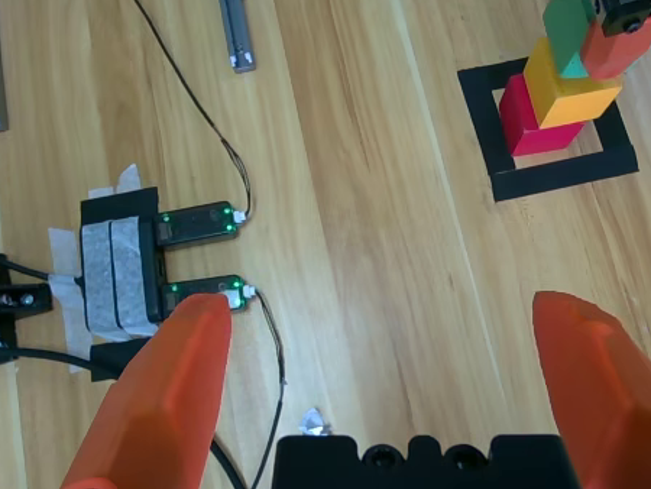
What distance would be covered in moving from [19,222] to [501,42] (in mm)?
370

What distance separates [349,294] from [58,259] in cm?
20.5

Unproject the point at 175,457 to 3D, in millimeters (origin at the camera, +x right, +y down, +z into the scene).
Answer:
(-27, 39, 103)

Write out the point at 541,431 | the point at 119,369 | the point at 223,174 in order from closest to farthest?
the point at 541,431 < the point at 119,369 < the point at 223,174

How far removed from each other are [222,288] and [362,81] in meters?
0.18

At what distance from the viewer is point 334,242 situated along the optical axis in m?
0.39

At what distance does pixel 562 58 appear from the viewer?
291 millimetres

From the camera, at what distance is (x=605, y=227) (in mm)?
373

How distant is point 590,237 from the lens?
1.221ft

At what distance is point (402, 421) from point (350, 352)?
2.20 inches

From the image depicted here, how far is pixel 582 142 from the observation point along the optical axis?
15.33 inches

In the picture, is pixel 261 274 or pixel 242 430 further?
pixel 261 274

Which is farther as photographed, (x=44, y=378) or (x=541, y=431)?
(x=44, y=378)

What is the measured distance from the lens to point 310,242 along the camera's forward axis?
0.39 metres

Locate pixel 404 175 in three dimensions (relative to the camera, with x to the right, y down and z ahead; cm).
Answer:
(5.5, -4.7, 39.6)

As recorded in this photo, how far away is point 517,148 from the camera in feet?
1.24

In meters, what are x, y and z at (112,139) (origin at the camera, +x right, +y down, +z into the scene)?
(-0.154, -0.075, 0.426)

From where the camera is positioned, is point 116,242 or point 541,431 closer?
point 541,431

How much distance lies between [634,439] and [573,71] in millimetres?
244

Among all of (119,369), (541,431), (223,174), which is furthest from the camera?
(223,174)

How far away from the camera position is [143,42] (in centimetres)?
44.3

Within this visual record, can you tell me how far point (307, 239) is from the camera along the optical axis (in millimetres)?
392

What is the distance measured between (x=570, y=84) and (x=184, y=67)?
0.895 feet
